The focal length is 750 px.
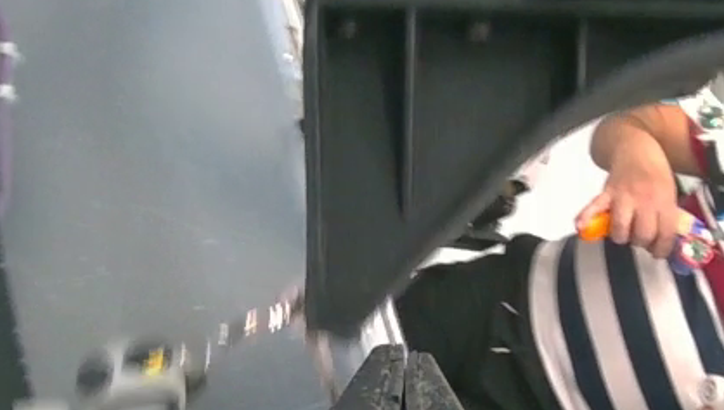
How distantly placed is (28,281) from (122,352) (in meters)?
0.080

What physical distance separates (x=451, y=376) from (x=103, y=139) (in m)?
0.642

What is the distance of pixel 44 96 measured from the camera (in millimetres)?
581

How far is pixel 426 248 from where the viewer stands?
6.96 inches

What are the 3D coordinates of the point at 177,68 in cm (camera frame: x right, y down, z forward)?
(-17.2, -12.7, 73.0)

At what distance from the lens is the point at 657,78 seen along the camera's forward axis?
0.560 feet

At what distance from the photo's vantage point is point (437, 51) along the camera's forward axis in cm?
17.5

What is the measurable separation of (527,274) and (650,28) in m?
0.940

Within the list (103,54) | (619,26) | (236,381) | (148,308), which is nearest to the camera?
(619,26)

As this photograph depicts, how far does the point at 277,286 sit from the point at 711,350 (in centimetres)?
58.3

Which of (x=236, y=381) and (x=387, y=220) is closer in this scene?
(x=387, y=220)

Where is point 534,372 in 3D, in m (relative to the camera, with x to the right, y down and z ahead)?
(0.240, 0.234, 1.014)

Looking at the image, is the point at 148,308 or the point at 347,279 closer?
the point at 347,279

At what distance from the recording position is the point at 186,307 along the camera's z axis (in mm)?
603

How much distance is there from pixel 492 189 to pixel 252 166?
1.972 feet

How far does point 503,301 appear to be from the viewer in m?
1.064

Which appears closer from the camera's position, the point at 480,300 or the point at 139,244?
the point at 139,244

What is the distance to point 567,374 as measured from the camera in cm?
98.9

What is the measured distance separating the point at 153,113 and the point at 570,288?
0.608 metres

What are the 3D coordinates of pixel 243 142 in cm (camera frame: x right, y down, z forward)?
(-11.7, -6.1, 76.6)

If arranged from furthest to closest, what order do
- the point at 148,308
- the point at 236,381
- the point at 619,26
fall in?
the point at 236,381 > the point at 148,308 > the point at 619,26

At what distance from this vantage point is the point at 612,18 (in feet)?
0.537

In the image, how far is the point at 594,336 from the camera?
38.21 inches
